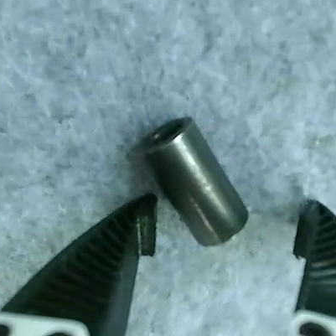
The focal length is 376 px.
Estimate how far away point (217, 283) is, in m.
0.129
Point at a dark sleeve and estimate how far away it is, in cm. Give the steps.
Pixel: (197, 180)
Endpoints: (160, 126), (228, 239)
Apparent size = sqrt((228 - 160)**2 + (239 - 126)**2) = 132 px
Actual size ~ 3.7 cm
Distance = focal length * actual size / apparent size = 376 * 3.7 / 132 = 10.5 cm
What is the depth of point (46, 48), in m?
0.102
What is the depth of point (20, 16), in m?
0.100
